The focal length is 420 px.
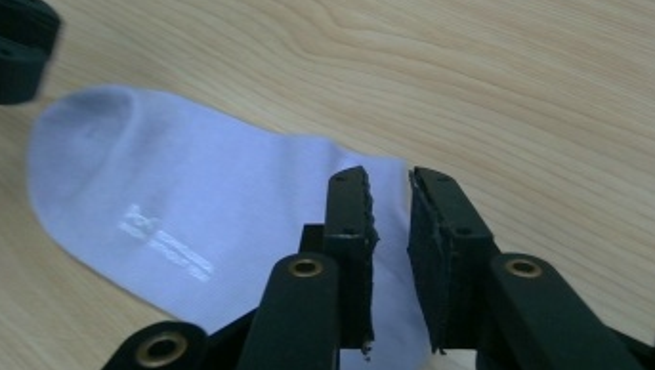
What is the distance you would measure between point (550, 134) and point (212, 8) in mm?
192

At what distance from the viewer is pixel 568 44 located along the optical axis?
0.193 metres

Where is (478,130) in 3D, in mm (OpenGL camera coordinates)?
(65, 24, -175)

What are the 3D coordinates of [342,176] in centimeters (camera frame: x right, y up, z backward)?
(0.4, 0.2, -11.1)

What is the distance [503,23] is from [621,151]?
0.087 meters

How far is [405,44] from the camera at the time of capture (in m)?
0.206

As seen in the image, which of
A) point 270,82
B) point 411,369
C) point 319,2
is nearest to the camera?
point 411,369

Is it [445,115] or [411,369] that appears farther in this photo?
[445,115]

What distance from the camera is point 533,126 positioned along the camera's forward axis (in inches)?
6.81

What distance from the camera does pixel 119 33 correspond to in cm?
23.8

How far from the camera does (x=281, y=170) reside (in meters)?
0.172

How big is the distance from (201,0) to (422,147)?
162mm

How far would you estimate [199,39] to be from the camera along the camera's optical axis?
22.7 centimetres

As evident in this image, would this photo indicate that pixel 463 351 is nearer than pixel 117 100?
Yes

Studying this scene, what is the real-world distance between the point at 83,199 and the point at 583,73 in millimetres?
228

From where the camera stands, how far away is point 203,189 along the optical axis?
0.173 meters

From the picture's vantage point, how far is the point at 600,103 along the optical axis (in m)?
0.174

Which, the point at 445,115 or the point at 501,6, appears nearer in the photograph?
the point at 445,115

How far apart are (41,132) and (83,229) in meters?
0.057

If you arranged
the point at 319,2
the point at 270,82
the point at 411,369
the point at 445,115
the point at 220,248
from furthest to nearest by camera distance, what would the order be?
the point at 319,2
the point at 270,82
the point at 445,115
the point at 220,248
the point at 411,369

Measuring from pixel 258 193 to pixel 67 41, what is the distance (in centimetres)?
16.2

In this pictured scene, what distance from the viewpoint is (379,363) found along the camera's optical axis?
0.134 meters

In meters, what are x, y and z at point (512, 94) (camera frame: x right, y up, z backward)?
(0.084, 0.041, -0.183)
